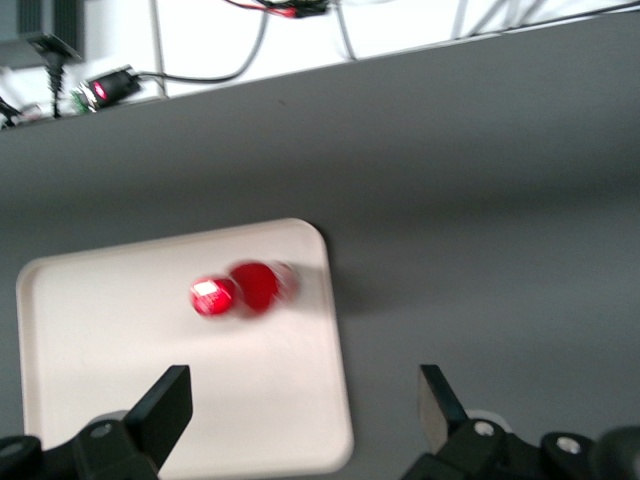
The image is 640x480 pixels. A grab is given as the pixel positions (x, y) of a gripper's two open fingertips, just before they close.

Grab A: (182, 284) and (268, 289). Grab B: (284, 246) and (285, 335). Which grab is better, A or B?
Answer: A

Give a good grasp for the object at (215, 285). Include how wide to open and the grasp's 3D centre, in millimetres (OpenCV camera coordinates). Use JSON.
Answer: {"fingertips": [[235, 262], [242, 326]], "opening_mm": 53, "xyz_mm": [-71, 44, 321]}

